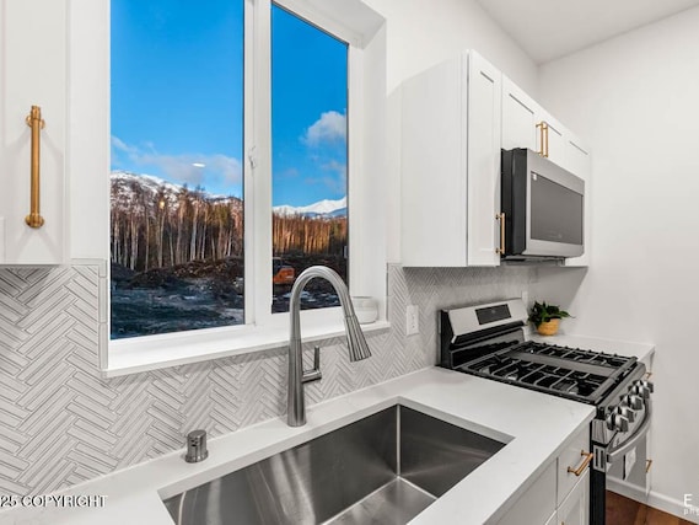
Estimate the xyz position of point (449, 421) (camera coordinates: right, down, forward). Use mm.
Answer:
(308, 489, 1159)

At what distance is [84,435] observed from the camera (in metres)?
0.82

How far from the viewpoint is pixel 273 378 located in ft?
3.70

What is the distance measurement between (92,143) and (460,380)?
1.40 meters

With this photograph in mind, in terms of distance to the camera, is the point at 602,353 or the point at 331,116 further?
the point at 602,353

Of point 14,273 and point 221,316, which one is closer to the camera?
point 14,273

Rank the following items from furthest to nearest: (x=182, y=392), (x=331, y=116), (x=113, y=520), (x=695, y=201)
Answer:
(x=695, y=201) → (x=331, y=116) → (x=182, y=392) → (x=113, y=520)

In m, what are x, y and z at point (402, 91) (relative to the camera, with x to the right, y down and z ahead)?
(0.21, -0.69, 1.52)

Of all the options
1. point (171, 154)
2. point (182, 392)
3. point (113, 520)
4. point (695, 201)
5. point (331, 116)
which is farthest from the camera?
point (695, 201)

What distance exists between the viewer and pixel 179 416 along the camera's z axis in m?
0.95

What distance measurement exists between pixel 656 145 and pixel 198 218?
7.99 feet

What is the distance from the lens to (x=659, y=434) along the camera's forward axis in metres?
2.06

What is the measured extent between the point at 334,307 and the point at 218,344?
1.76ft

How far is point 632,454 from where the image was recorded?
1487 millimetres

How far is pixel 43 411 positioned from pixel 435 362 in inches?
53.5

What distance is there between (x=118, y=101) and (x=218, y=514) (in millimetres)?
1084

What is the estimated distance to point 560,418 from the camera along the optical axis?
1.13 metres

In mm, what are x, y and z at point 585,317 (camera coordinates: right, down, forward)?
(1504, 352, 2358)

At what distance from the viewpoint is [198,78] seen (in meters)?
1.20

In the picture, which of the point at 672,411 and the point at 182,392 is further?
the point at 672,411

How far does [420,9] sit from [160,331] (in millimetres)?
1622

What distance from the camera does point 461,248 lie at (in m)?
1.33

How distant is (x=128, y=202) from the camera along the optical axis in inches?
41.6
